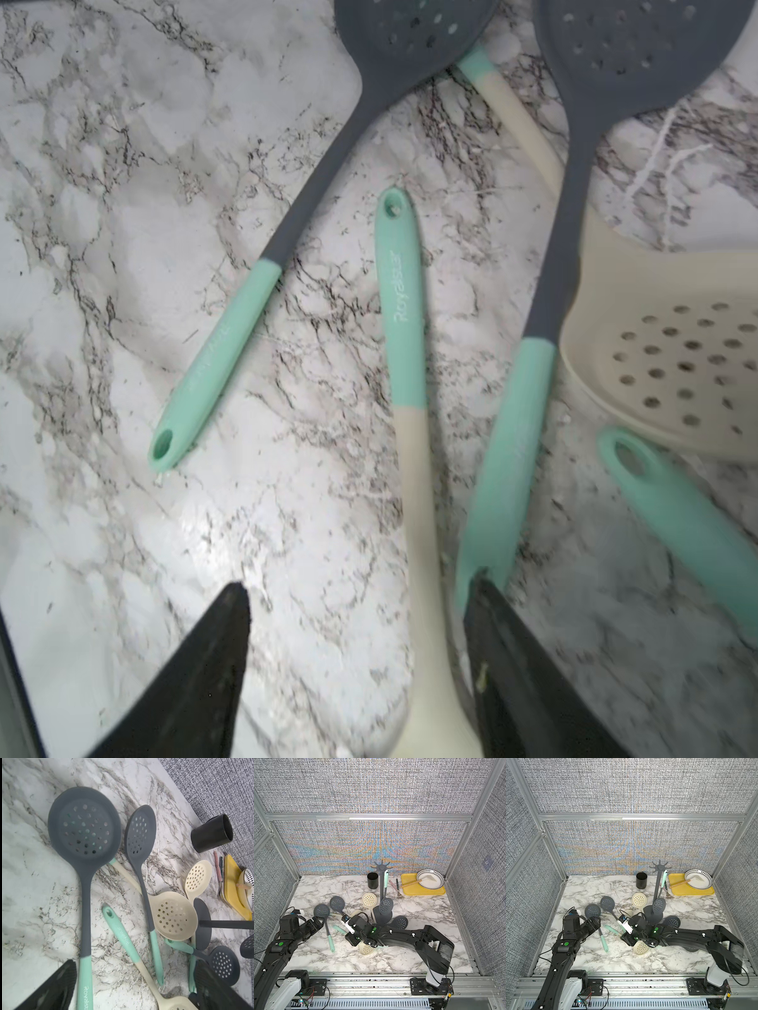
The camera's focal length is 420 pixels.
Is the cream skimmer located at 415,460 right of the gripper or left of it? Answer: right
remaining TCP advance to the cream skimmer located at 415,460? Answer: approximately 86 mm
